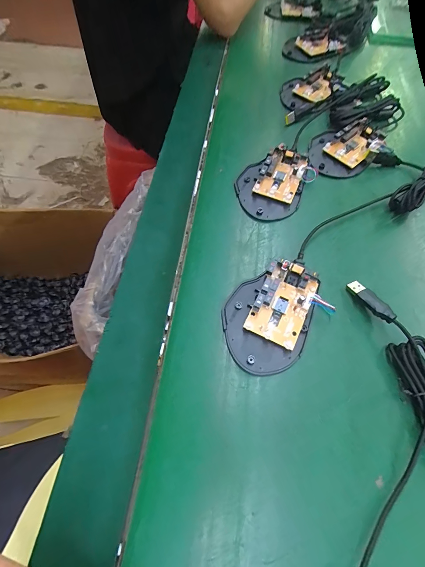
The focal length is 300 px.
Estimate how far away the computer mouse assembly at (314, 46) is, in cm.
47.2
